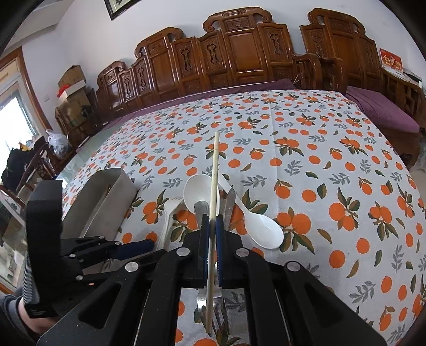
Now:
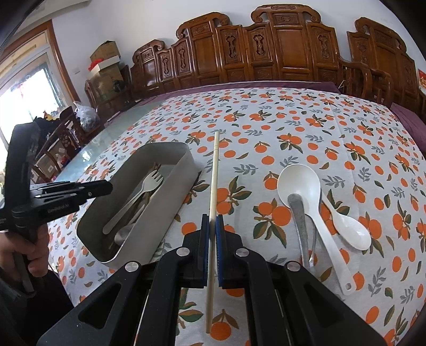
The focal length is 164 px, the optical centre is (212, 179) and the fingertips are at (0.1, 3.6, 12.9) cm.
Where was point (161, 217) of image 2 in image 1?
[105, 230]
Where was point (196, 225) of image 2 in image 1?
[132, 234]
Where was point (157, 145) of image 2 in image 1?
[104, 172]
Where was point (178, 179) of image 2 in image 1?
[116, 199]
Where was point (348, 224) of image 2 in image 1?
[261, 222]
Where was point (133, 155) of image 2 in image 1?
[88, 182]
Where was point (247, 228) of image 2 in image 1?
[167, 233]
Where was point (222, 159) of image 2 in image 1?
[156, 176]
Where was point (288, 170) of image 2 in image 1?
[192, 181]
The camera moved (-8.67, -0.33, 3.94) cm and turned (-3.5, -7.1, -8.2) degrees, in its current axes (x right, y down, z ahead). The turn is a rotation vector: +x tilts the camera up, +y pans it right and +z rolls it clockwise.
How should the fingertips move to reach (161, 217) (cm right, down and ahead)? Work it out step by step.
Match in image 1: (105, 230)
Lens distortion: too large to triangulate
Depth by eye ≈ 19.7 cm
Right of the camera ≈ -6.4 cm
Down from the camera ≈ 4.8 cm
From the fingertips = (right, down, depth) - fingertips = (-6.4, 4.8, 19.7) - (0.1, 3.6, 12.9) = (-6.5, 1.2, 6.8) cm
Between the fingers? no
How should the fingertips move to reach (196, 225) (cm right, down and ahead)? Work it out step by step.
Match in image 1: (132, 234)
Lens distortion: too large to triangulate
Depth by eye ≈ 20.5 cm
Right of the camera ≈ -2.0 cm
Down from the camera ≈ 5.9 cm
From the fingertips = (right, down, depth) - fingertips = (-2.0, 5.9, 20.5) - (0.1, 3.6, 12.9) = (-2.1, 2.3, 7.6) cm
Between the fingers? no
